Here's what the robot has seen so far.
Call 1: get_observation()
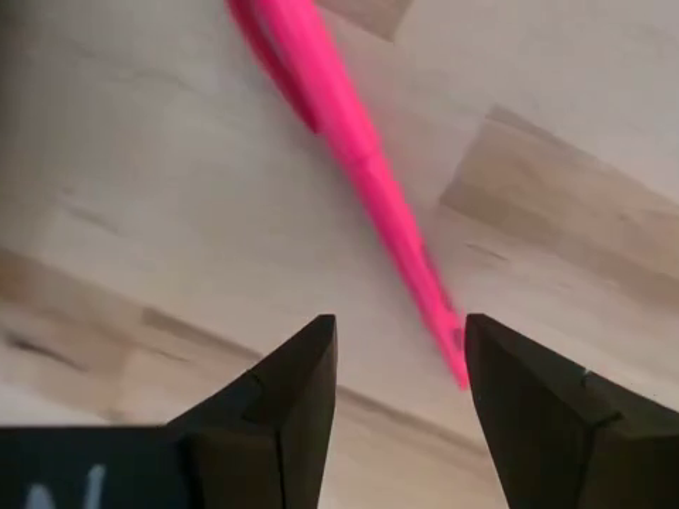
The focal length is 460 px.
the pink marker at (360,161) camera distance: 4 inches
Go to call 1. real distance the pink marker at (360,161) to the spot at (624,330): 4 inches
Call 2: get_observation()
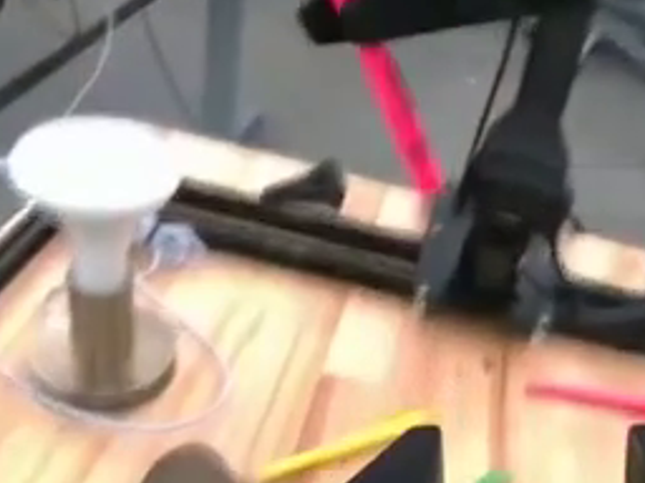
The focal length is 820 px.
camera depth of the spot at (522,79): 25 inches
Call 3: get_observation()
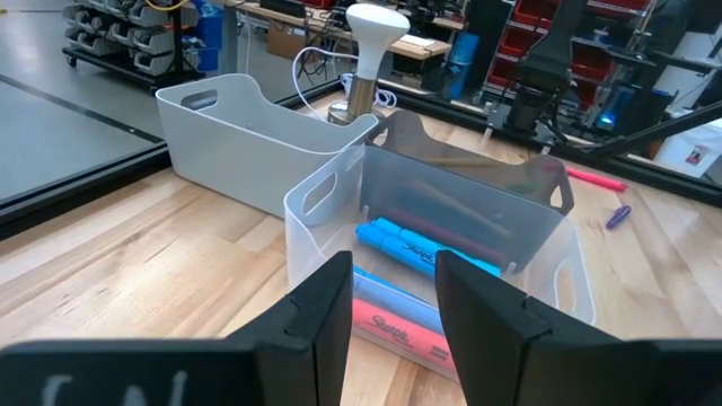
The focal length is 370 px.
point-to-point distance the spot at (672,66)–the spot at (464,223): 172 inches
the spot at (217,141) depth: 13 inches
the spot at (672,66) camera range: 134 inches
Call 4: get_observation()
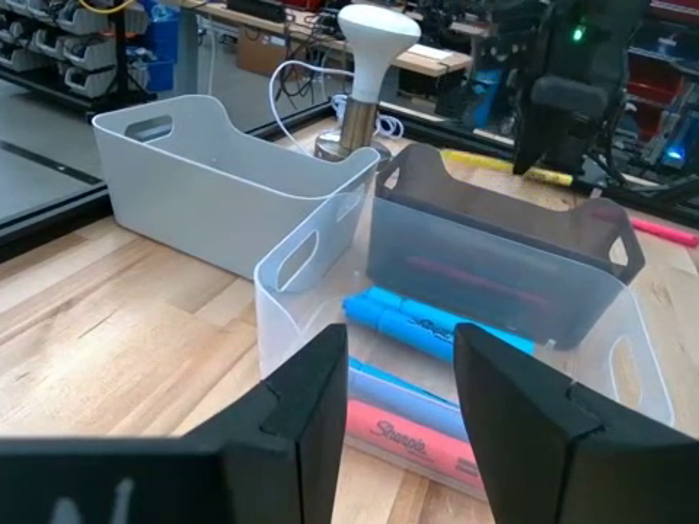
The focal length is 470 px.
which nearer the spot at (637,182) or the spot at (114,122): the spot at (114,122)
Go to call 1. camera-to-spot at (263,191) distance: 5 inches
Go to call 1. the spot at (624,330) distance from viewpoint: 5 inches
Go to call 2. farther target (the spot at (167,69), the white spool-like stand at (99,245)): the spot at (167,69)
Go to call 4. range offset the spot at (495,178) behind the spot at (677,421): 14 inches
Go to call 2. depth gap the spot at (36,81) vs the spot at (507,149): 88 inches
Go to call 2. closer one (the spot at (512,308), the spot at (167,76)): the spot at (512,308)
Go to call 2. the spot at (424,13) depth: 9 inches
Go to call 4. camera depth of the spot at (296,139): 26 inches
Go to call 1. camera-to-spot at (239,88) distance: 4 inches
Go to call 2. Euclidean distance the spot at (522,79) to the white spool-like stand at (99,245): 13 inches
